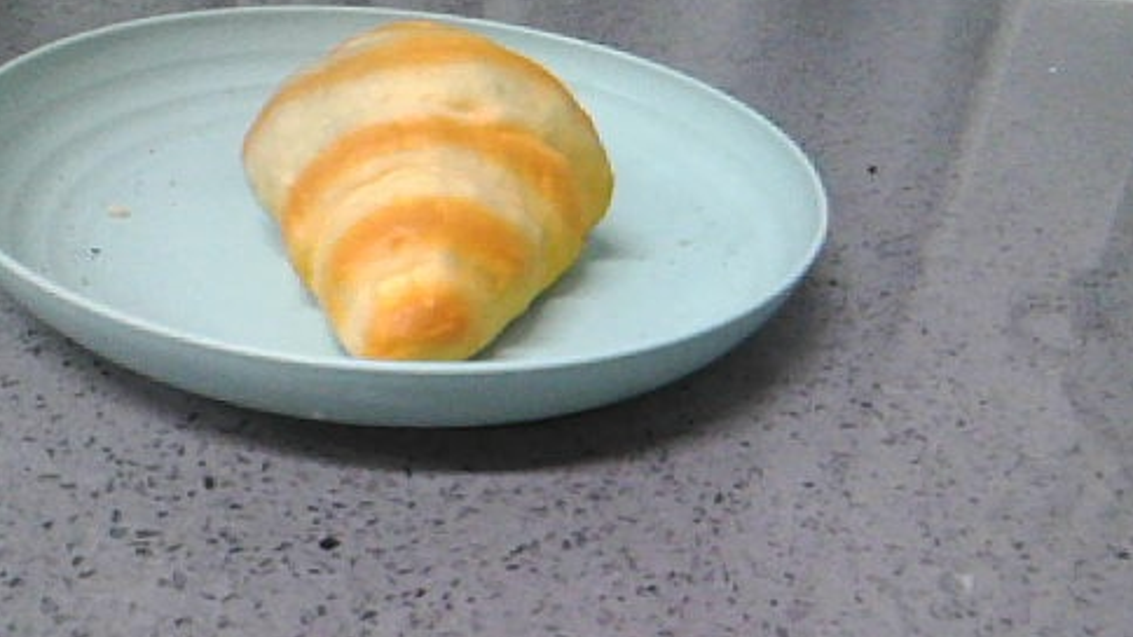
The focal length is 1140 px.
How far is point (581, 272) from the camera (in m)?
0.28
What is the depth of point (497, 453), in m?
0.23
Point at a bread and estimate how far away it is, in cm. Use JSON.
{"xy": [429, 186], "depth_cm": 23.3}
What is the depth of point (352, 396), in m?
0.20
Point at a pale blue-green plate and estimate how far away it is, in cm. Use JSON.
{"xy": [92, 155], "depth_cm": 29.3}
